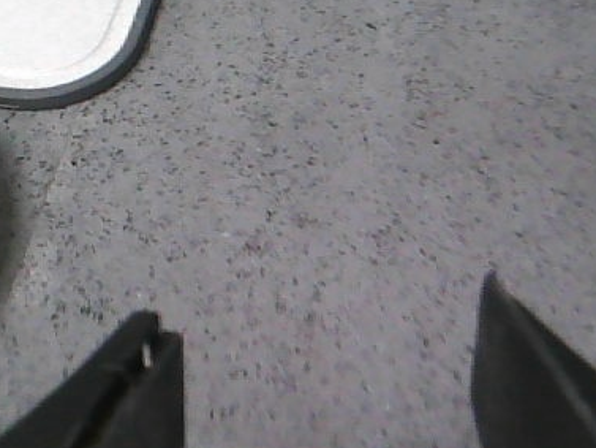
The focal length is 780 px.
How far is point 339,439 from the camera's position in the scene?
263 mm

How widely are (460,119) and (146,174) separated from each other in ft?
0.45

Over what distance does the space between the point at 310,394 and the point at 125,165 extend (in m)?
0.12

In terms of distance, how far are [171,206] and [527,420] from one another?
231 millimetres

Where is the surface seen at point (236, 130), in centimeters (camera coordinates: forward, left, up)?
(33.1, 2.6, 4.0)

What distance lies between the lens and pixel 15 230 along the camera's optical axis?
30.1 centimetres

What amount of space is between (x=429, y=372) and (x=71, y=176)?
15.9 cm

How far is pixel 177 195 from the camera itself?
313mm

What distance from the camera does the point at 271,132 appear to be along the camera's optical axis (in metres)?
0.33

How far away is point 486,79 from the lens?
35.1 cm

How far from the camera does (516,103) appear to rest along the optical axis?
0.34 metres

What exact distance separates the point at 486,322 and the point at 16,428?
0.06m

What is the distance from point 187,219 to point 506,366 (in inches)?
8.65

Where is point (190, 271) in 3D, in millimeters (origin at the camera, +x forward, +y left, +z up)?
(294, 40, -17)

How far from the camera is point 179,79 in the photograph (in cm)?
34.6

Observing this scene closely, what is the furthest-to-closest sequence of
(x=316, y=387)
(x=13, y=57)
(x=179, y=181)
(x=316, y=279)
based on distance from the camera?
1. (x=13, y=57)
2. (x=179, y=181)
3. (x=316, y=279)
4. (x=316, y=387)

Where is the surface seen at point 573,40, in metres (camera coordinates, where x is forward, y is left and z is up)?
(0.366, -0.132, 0.088)

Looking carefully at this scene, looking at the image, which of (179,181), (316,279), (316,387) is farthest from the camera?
(179,181)

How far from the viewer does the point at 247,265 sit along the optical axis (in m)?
0.30

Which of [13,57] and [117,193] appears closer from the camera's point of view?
[117,193]

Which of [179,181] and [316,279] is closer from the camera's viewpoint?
[316,279]

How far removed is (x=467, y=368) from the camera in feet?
0.91

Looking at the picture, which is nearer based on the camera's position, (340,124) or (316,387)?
(316,387)
